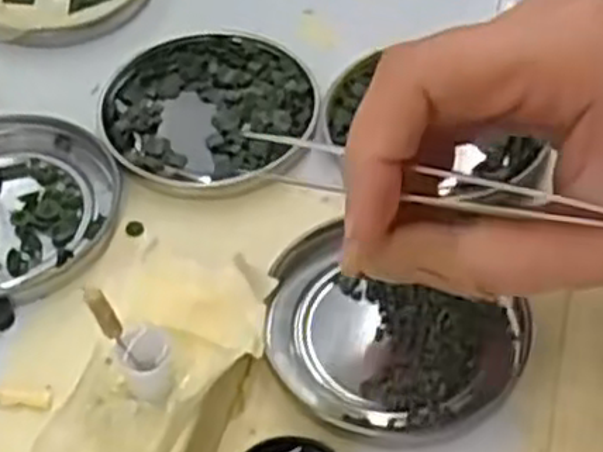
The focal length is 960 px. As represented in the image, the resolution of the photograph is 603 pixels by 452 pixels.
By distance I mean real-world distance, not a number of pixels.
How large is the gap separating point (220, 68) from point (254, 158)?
0.051 m

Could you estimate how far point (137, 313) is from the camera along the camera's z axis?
0.267 m

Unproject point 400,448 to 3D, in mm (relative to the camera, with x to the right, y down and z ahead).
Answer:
(28, 63, 271)

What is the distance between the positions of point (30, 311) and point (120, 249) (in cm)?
3.6

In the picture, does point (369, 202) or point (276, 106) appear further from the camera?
point (276, 106)

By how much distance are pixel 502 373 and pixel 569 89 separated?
0.099m

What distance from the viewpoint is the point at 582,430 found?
276mm

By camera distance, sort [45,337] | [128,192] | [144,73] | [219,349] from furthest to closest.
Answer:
[144,73], [128,192], [45,337], [219,349]

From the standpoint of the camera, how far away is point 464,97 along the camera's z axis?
0.220 m

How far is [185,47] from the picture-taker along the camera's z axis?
1.221 ft

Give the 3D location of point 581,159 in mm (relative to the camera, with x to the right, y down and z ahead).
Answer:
(66, -16, 230)

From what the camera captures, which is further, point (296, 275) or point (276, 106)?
point (276, 106)

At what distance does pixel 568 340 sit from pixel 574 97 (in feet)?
0.309

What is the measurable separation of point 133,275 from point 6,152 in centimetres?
9.9

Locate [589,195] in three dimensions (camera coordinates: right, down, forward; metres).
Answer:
(0.069, -0.007, 0.234)

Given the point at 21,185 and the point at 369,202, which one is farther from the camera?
the point at 21,185

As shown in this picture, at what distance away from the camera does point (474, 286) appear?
0.240 m

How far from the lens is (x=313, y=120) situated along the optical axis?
34.7cm

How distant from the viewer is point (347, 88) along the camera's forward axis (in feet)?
1.170

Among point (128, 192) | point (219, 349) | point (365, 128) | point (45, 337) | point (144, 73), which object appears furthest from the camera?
point (144, 73)

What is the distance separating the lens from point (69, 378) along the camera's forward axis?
0.944 ft

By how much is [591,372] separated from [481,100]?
10.5 centimetres

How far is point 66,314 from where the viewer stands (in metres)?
0.300
